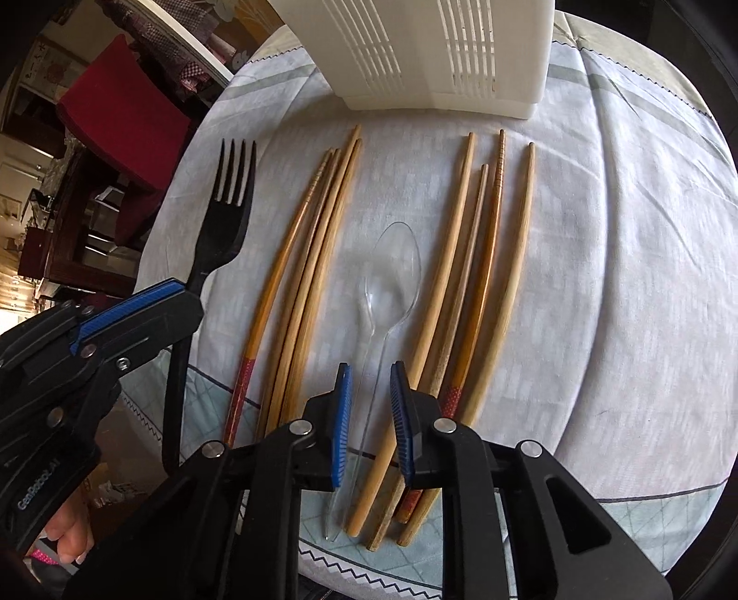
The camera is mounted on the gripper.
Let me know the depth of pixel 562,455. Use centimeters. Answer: 10.3cm
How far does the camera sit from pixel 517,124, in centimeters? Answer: 13.3cm
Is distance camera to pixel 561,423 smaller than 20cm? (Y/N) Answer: Y
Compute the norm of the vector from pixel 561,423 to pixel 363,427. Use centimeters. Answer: 10.3cm
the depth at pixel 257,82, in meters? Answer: 0.229m
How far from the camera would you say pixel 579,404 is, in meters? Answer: 0.105m
